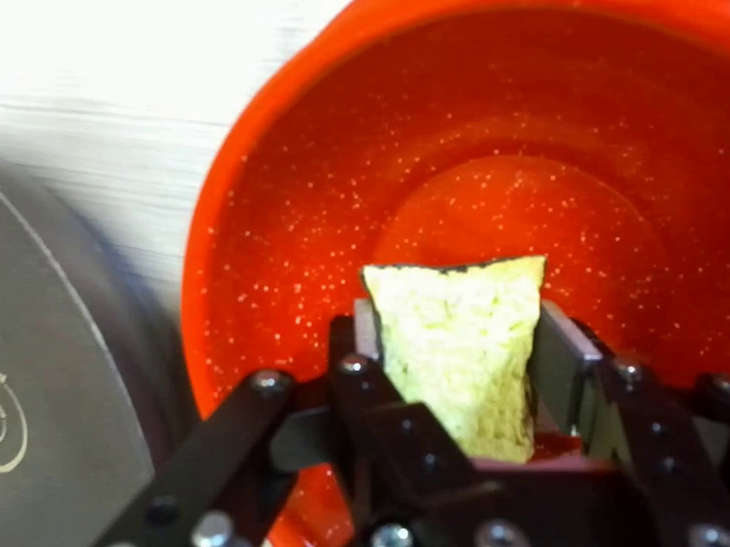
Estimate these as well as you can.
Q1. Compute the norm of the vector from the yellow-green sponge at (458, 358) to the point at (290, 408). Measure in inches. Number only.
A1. 2.2

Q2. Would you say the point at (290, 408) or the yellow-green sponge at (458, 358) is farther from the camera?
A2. yellow-green sponge at (458, 358)

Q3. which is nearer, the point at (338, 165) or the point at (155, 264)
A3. point at (338, 165)

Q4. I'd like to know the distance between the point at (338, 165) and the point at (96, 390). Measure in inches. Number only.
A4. 7.0

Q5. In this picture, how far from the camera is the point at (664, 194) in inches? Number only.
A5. 5.8

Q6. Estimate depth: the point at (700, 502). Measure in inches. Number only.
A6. 3.2

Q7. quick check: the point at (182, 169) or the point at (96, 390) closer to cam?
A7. point at (182, 169)

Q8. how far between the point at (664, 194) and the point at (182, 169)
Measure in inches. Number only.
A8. 6.4

